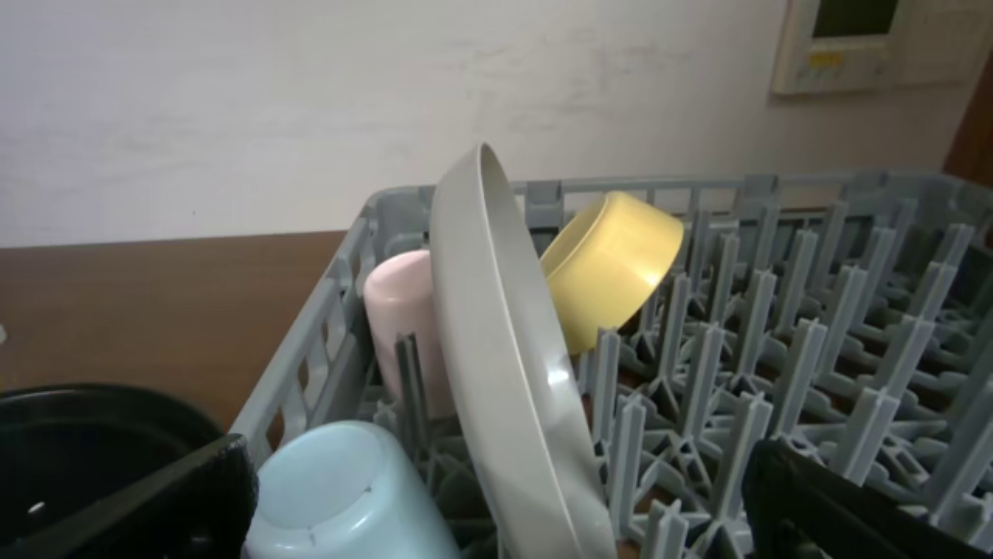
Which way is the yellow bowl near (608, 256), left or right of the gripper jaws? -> right
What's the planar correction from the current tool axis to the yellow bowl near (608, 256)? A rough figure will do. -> right 68 millimetres, then down 42 millimetres
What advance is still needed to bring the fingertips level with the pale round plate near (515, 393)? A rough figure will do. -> 30 millimetres
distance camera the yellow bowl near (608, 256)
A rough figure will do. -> 299 millimetres
